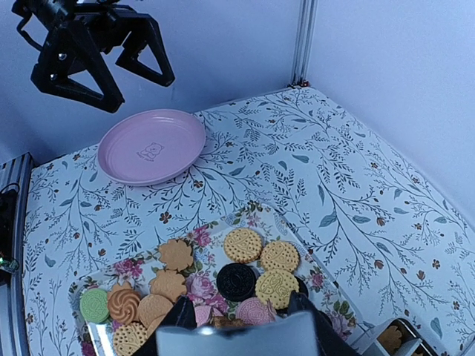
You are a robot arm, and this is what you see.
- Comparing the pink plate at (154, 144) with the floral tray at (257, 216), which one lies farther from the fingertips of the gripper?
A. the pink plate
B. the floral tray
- A
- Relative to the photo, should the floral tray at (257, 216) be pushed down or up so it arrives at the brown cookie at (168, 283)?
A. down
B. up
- A
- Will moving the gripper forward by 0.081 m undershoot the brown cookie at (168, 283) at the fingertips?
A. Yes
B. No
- A
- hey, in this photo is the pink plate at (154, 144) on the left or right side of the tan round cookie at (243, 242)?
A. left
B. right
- A
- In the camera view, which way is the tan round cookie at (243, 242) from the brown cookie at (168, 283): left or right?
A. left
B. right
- B
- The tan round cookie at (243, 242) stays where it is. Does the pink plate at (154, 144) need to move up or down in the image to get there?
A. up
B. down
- B
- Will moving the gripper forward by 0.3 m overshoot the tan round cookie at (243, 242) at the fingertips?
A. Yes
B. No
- A
